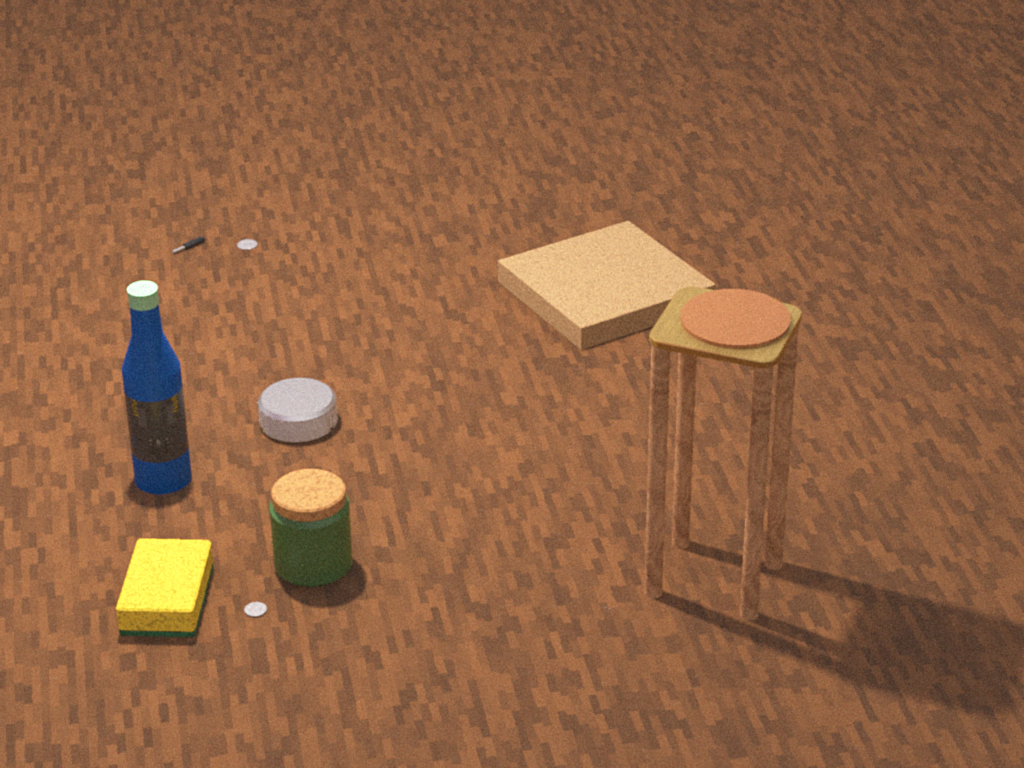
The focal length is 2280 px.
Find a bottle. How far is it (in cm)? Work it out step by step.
Location: (154, 399)
Edges: (124, 390), (182, 384)
Apparent size = √((182 - 124)² + (390 - 384)²) = 58 px
Real size ≈ 5.8 cm
Depth = focal length × real size / apparent size = 2280 × 5.8 / 58 = 228.0 cm
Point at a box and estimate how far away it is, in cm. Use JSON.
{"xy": [599, 283], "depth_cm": 268.0}
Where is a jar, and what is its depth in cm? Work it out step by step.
Location: (310, 528)
Edges: (307, 469), (314, 586)
Apparent size = √((314 - 307)² + (586 - 469)²) = 117 px
Real size ≈ 11.5 cm
Depth = focal length × real size / apparent size = 2280 × 11.5 / 117 = 224.1 cm
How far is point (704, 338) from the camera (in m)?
2.06
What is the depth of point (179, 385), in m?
2.33
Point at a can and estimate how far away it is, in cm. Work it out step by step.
Location: (297, 410)
Edges: (258, 410), (336, 410)
Apparent size = 336 - 258 = 78 px
Real size ≈ 8.4 cm
Depth = focal length × real size / apparent size = 2280 × 8.4 / 78 = 245.5 cm
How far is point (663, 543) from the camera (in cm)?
219.4
